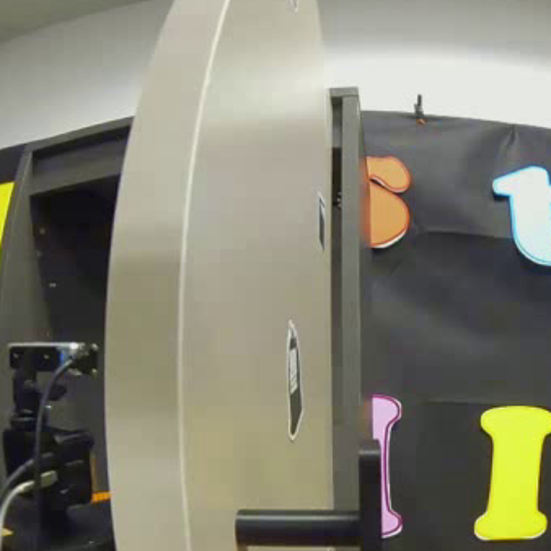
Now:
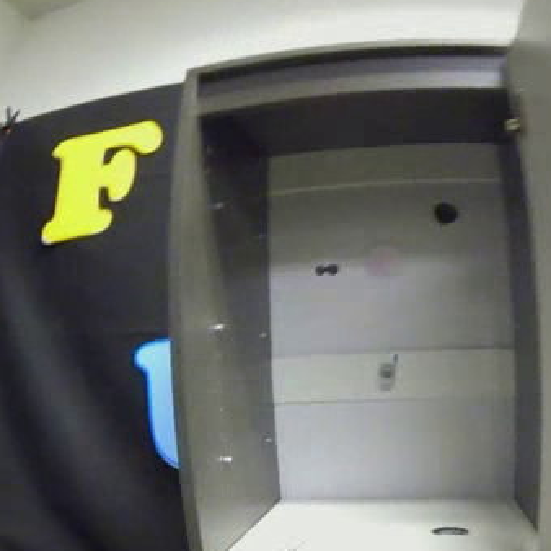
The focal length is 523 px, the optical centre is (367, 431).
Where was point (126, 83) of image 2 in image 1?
[42, 130]
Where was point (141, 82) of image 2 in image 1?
[56, 128]
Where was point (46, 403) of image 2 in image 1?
out of view
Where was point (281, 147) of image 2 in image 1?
hidden
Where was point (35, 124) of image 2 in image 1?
out of view
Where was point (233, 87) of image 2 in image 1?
[63, 159]
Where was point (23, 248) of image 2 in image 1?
out of view
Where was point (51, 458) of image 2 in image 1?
out of view
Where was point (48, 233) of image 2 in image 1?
out of view
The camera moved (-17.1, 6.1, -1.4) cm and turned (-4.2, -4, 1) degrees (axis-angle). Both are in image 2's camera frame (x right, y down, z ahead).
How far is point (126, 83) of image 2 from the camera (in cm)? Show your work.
In image 1: (42, 130)
Lens distortion: too large to triangulate
Depth ~ 92.1 cm
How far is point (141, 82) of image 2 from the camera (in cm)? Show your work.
In image 1: (56, 128)
Lens distortion: too large to triangulate
Depth ~ 92.2 cm
